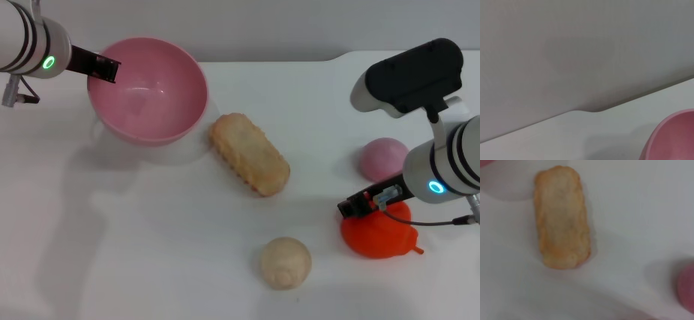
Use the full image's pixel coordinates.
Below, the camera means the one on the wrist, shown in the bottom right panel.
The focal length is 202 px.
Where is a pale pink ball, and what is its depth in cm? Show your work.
Pixel: (687, 288)
Edge pixels: (685, 267), (685, 307)
Size in pixels = 307 - 267 = 40 px
Physical size ≈ 4.4 cm
Distance from the camera = focal length · physical size / size in pixels = 202 · 4.4 / 40 = 22.2 cm
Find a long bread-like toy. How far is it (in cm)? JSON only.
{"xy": [562, 216], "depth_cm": 23.7}
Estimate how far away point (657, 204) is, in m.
0.282
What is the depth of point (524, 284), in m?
0.242
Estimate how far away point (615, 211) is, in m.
0.278
